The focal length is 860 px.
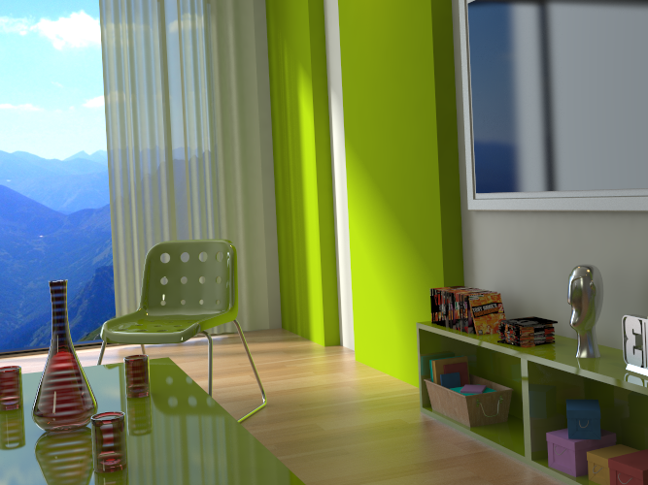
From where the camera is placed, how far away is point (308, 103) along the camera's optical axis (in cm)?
530

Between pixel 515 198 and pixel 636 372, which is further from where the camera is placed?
pixel 515 198

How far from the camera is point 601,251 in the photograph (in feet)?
9.49

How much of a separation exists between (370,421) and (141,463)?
5.50 ft

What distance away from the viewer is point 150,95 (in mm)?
5646

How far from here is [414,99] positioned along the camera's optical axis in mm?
3920

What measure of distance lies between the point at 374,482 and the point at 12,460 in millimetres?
1188

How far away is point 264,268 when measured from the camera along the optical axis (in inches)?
233

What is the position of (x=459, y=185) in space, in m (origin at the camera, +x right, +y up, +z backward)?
(0.60, 0.25, -3.78)

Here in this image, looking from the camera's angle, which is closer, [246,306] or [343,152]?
[343,152]

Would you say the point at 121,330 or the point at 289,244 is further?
the point at 289,244

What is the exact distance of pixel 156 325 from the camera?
3751 millimetres

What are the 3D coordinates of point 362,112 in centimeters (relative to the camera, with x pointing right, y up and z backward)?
(20, 69, -450)

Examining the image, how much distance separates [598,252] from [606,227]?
0.10m

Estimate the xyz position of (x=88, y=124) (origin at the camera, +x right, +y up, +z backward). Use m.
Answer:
(-3.13, 1.58, -11.54)

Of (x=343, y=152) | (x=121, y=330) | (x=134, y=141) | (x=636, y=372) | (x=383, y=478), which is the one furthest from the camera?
(x=134, y=141)

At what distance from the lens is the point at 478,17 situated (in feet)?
11.4

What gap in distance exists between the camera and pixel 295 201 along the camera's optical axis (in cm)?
566

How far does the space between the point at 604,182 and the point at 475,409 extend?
103 cm

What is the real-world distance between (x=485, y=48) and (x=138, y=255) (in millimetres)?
3004

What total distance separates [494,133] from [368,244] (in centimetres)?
129

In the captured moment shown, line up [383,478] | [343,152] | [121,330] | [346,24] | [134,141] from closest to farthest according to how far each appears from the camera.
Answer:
[383,478] < [121,330] < [346,24] < [343,152] < [134,141]

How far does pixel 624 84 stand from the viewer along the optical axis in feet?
8.79
